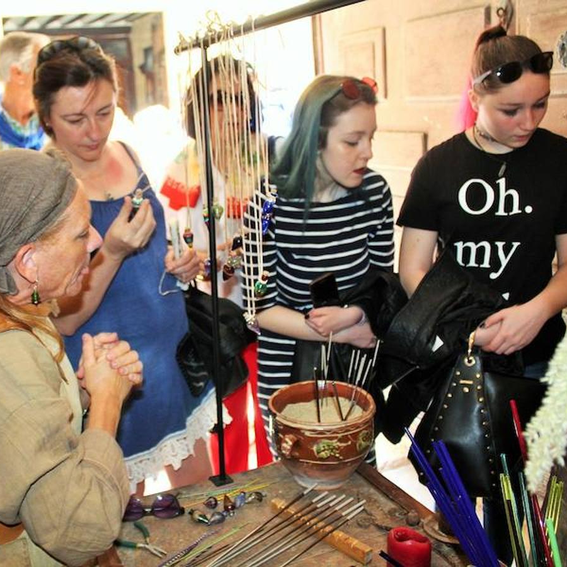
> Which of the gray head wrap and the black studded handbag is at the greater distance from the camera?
The black studded handbag
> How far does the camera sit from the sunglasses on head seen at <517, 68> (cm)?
Roughly 213 cm
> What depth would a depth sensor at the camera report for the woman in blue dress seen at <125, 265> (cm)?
Roughly 225 cm
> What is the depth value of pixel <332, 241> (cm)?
Roughly 228 cm
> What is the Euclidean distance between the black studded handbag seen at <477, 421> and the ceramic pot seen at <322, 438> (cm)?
Roughly 41 cm
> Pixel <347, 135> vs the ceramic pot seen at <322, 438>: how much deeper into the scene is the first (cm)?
Roughly 44 cm
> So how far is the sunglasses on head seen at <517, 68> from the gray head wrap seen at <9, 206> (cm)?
Roughly 111 cm
